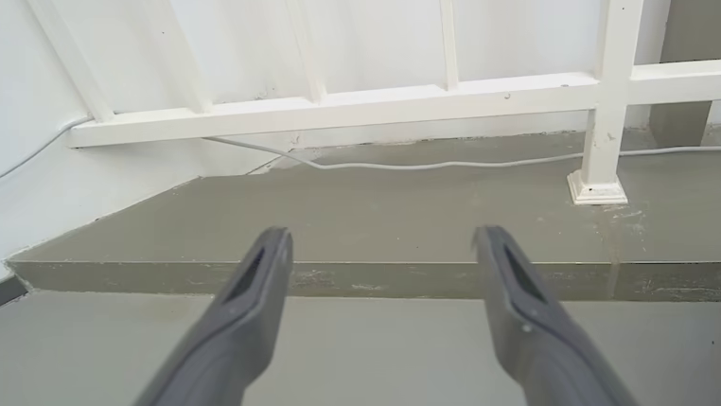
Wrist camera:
Of the point at (571, 28) and the point at (615, 17), the more distant from the viewpoint is the point at (571, 28).
The photo places the point at (481, 30) at a depth of 0.796 metres.
The point at (442, 323) appears at a camera distance of 0.630 metres.
The point at (615, 17) lies at a distance from the point at (571, 28) of about 0.255 metres.
Ranking the point at (145, 97) and the point at (518, 283) by depth, the farther comes out as the point at (145, 97).
A string stretched from the point at (481, 30) to the point at (518, 283) would measure 0.793 metres.
